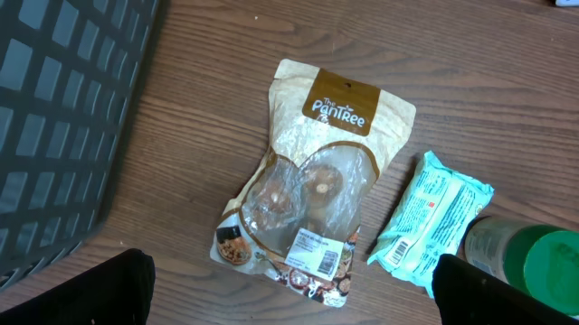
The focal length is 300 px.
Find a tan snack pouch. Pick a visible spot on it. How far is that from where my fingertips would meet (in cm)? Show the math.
Where the fingertips would meet: at (287, 267), depth ≈ 9.5 cm
Tan snack pouch: at (340, 122), depth ≈ 28.6 cm
Forward = object depth − fingertip depth = 28.6 − 9.5 = 19.1 cm
Right of the fingertips ≈ 5.0 cm
Down from the fingertips ≈ -7.4 cm
Straight-line distance = √(forward² + right² + down²) = √(19.1² + 5.0² + (-7.4)²) = 21.1 cm
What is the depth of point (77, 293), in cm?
6.6
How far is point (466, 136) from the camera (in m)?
0.32
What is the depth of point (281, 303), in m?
0.31
